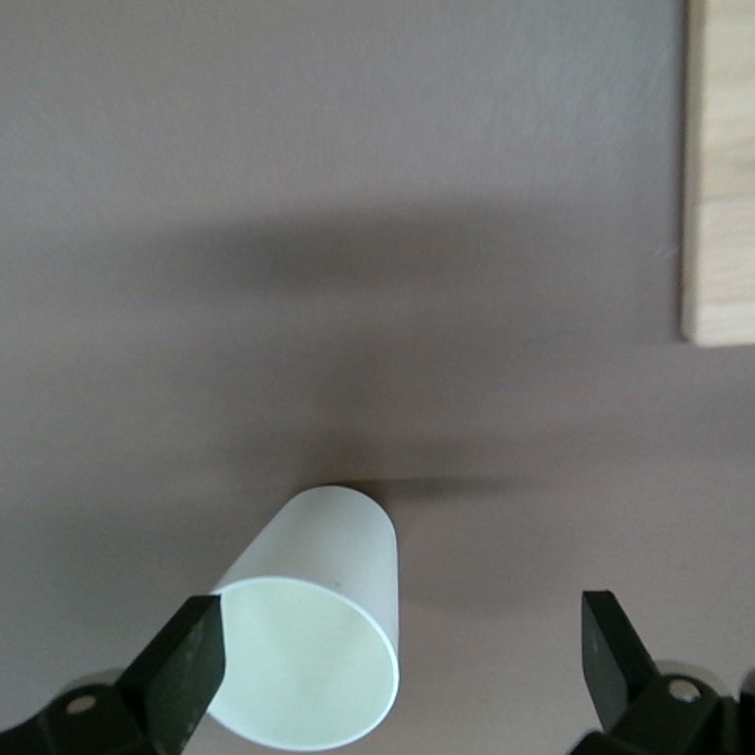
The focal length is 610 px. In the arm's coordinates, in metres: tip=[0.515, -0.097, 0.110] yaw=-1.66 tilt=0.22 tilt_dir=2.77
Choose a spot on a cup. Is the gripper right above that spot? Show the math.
Cup: at (310, 680)
Where the gripper would land: (429, 440)
Offset right in the image ≈ -0.045 m
Offset up in the image ≈ -0.079 m
Image right, in the arm's axes = (cos(yaw), sin(yaw)) = (cos(-1.66), sin(-1.66)) = (-0.089, -0.996)
Image up, in the arm's axes = (-sin(yaw), cos(yaw)) = (0.996, -0.089)
Move = offset right * image right + offset up * image up = -0.045 * (-0.089, -0.996) + (-0.079) * (0.996, -0.089) = (-0.075, 0.052) m
Target = tip + move = (0.515, -0.097) + (-0.075, 0.052) = (0.440, -0.045) m
Distance to move = sqrt((-0.075)^2 + 0.052^2) = 0.091 m
Lined up (within 0.02 m)? 0.091 >= 0.02, so no
